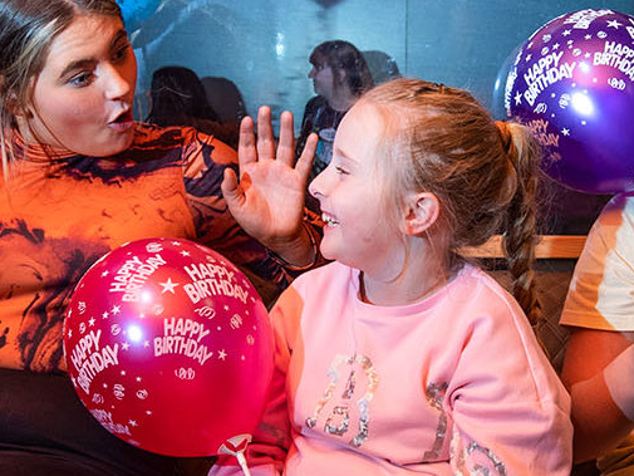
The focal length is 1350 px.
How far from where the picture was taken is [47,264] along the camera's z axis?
1814 millimetres

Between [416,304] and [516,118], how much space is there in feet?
1.70

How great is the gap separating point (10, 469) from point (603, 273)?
763mm

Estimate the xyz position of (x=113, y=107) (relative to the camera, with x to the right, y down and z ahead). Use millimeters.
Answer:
(-267, -173, 1817)

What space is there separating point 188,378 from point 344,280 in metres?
0.27

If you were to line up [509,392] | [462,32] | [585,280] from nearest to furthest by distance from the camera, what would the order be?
[509,392]
[585,280]
[462,32]

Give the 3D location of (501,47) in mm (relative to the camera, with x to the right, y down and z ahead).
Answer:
(487, -500, 3518)

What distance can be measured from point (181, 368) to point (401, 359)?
0.78ft

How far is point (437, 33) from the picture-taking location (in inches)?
139

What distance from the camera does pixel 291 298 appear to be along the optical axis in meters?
1.64

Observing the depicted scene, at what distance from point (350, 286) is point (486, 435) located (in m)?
0.29

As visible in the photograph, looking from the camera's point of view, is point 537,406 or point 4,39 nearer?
point 537,406

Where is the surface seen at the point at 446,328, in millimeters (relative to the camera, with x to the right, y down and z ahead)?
(141, 98, 1451)

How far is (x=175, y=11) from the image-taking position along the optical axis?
356cm

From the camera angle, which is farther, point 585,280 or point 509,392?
point 585,280

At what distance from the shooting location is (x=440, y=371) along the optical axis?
1426mm

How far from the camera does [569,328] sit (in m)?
1.79

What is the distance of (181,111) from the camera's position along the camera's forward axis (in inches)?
141

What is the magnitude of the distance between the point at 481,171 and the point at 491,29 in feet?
6.82

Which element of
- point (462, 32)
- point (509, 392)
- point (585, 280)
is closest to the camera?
point (509, 392)

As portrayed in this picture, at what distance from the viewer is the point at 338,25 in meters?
3.57

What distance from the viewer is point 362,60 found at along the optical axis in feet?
11.7

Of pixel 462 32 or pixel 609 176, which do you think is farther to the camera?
pixel 462 32
